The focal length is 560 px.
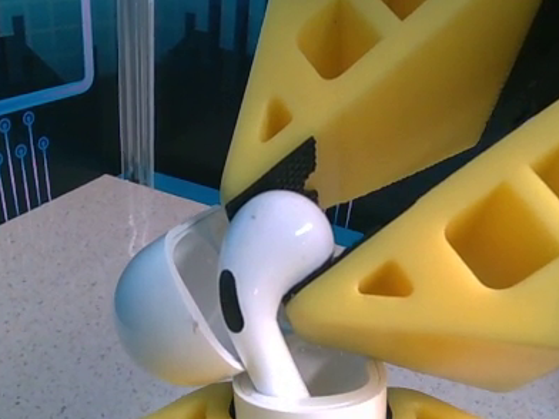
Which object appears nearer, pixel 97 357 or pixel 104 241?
pixel 97 357

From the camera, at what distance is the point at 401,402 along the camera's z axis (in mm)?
82

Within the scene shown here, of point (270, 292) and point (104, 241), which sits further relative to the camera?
point (104, 241)

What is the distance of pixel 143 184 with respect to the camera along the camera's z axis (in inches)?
36.36

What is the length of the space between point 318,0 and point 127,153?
865 millimetres

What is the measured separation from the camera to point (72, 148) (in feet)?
2.649

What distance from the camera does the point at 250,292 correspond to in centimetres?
7.0

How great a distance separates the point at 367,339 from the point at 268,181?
0.025 meters

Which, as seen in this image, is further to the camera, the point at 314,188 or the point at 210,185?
the point at 210,185

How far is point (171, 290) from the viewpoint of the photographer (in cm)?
7.2

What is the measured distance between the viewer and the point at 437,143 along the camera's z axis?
10.2 cm

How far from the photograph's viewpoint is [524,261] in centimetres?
6.4

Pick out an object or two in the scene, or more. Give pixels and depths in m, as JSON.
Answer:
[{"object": "white earbud", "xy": [268, 255], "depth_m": 0.070}]

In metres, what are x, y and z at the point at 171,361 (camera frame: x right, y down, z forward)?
(-0.015, 0.021, 0.076)

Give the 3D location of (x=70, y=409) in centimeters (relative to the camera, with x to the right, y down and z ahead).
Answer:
(-17.5, 16.8, 46.9)

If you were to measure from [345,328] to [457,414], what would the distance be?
26 mm

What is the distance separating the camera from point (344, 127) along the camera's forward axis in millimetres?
77

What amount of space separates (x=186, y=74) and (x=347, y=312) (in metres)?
0.816
